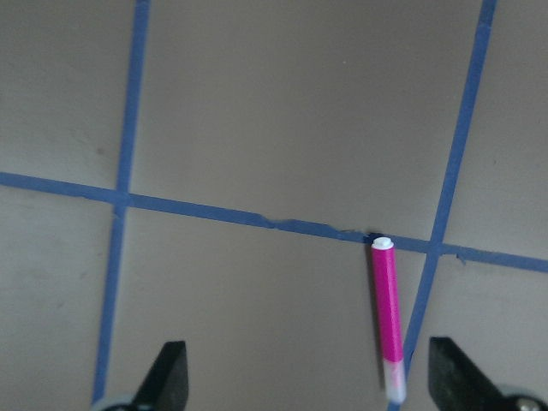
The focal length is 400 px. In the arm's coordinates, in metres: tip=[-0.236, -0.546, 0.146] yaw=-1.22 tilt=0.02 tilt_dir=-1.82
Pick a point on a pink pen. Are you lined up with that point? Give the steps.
Pink pen: pixel (383, 246)
Spot straight below the gripper: (288, 257)
Offset right in the image ≈ 0.069 m
Offset up in the image ≈ 0.011 m
Image right, in the arm's axes = (cos(yaw), sin(yaw)) = (cos(-1.22), sin(-1.22)) = (0.344, -0.939)
Image up, in the arm's axes = (-sin(yaw), cos(yaw)) = (0.939, 0.344)
Move = offset right · image right + offset up · image up = 0.069 · (0.344, -0.939) + 0.011 · (0.939, 0.344) = (0.034, -0.061) m
New position = tip + move = (-0.236, -0.546) + (0.034, -0.061) = (-0.202, -0.607) m
Length of the move = √(0.034² + (-0.061)²) = 0.070 m
Lined up (within 0.02 m)? 0.070 ≥ 0.02, so no
